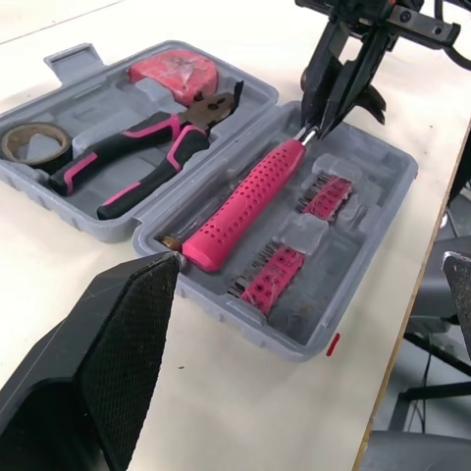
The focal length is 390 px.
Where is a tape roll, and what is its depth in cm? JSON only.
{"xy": [19, 136], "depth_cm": 24.8}
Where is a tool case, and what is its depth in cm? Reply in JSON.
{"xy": [95, 103], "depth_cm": 28.5}
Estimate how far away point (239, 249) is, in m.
0.235
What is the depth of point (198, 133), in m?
0.275
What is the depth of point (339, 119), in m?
0.256
